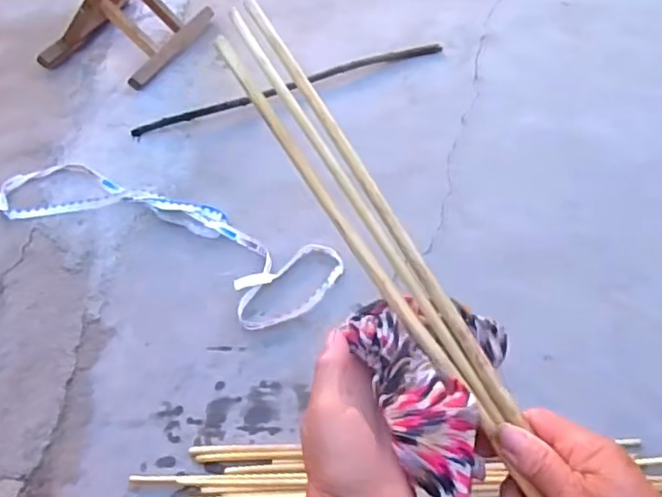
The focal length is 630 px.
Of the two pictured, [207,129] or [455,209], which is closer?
[455,209]

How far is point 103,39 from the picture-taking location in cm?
138.3

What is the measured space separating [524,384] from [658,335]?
0.196 m

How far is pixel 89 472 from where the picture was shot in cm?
80.9

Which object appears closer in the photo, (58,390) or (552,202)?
(58,390)

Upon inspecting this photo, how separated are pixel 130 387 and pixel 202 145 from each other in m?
0.489

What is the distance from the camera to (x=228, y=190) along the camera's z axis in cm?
108.2

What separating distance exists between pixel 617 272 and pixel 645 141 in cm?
28.4

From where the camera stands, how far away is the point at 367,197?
40.4 cm

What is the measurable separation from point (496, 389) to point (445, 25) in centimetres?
112.9

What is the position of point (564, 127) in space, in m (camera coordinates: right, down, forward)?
(0.412, -0.214, 1.103)

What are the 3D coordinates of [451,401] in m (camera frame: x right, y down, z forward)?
(0.064, 0.081, 0.339)

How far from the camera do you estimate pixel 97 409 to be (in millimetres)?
862

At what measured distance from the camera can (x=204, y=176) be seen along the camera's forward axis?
3.666 ft

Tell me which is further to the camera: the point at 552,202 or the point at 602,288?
the point at 552,202

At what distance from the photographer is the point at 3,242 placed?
1.044 metres

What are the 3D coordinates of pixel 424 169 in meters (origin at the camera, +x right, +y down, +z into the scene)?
(0.164, -0.140, 1.097)

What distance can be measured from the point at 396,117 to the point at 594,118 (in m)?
0.352

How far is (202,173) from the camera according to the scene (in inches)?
44.12

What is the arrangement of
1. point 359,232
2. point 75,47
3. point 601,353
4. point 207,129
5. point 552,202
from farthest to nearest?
1. point 75,47
2. point 207,129
3. point 552,202
4. point 601,353
5. point 359,232

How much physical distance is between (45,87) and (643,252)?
1149 millimetres

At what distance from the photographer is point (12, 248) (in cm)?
103.4

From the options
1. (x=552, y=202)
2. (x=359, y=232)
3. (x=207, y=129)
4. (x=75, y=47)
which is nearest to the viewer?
(x=359, y=232)
